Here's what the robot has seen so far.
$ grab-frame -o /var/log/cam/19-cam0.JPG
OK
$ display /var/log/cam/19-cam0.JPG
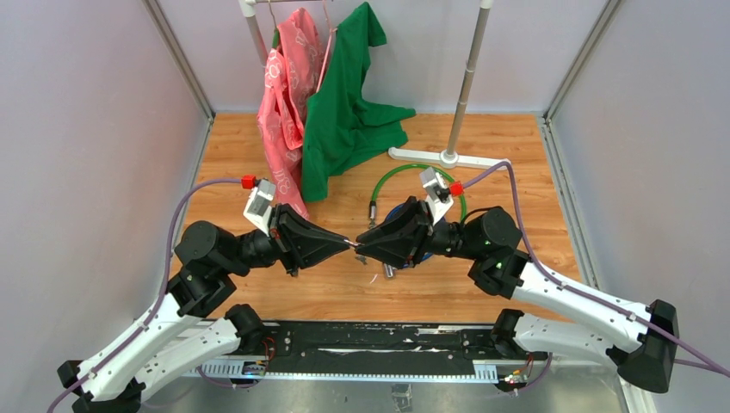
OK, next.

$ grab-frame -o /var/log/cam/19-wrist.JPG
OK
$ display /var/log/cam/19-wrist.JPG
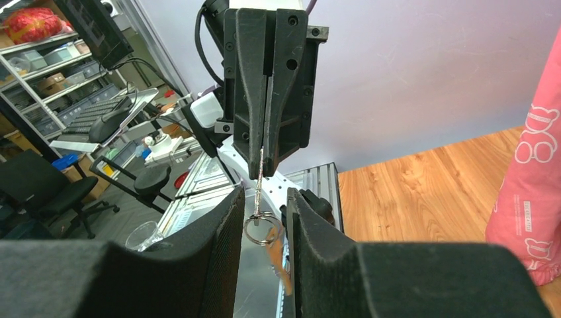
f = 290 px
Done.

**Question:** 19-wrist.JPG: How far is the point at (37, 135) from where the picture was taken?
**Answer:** approx. 3.35m

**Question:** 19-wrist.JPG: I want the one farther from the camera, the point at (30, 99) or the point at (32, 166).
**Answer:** the point at (30, 99)

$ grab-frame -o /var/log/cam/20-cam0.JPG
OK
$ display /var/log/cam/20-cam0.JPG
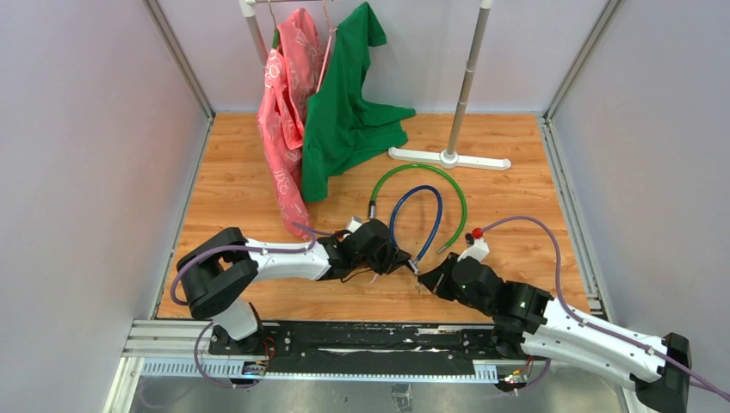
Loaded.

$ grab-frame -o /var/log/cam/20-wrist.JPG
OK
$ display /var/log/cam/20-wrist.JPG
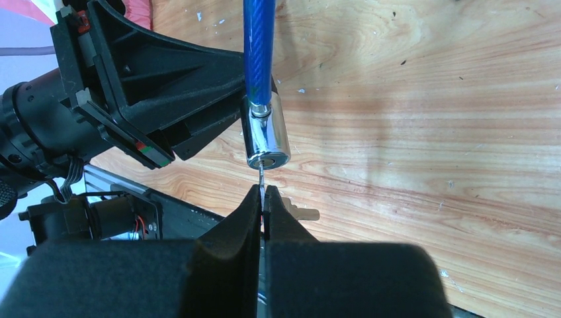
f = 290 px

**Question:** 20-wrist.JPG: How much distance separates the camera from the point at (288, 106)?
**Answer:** approx. 0.25m

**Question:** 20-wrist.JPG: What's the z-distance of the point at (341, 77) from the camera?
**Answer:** approx. 0.21m

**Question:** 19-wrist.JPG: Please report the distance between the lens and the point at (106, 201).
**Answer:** approx. 3.33m

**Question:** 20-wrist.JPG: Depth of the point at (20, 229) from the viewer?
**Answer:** approx. 0.36m

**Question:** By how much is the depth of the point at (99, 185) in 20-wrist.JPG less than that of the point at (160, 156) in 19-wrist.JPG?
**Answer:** 0.71m

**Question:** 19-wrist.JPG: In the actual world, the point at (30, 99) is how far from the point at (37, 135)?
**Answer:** approx. 0.48m

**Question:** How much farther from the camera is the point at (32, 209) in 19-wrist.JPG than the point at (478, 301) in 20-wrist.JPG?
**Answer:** 2.46m

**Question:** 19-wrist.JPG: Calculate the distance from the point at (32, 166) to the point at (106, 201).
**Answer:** approx. 0.81m

